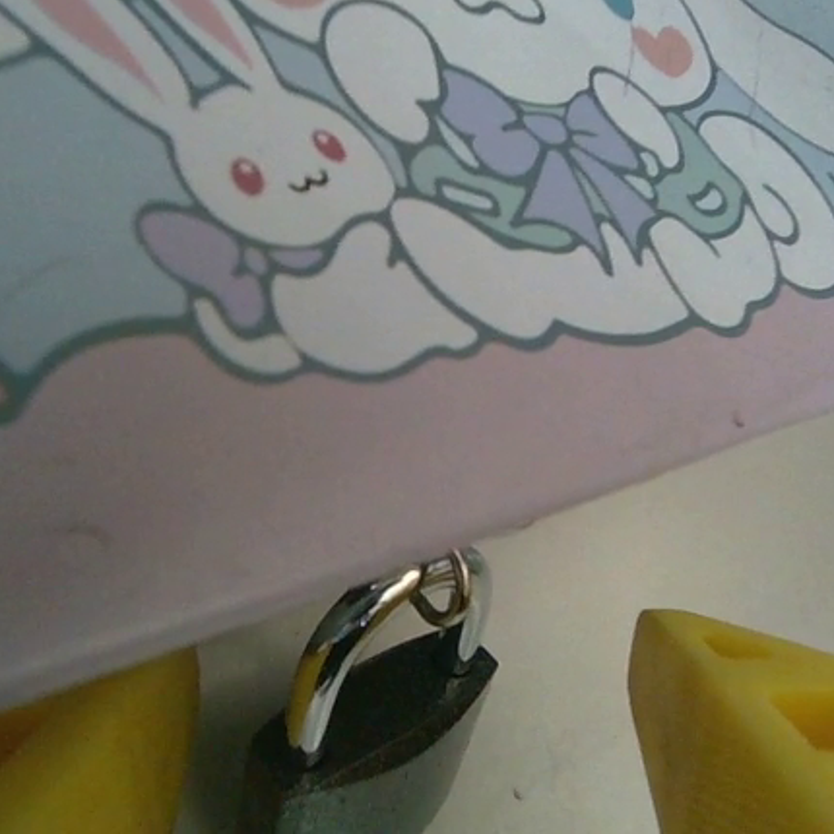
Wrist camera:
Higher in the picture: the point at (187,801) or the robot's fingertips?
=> the robot's fingertips
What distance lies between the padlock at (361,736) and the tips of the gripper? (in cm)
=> 1.1
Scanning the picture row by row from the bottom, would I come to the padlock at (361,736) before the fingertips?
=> yes
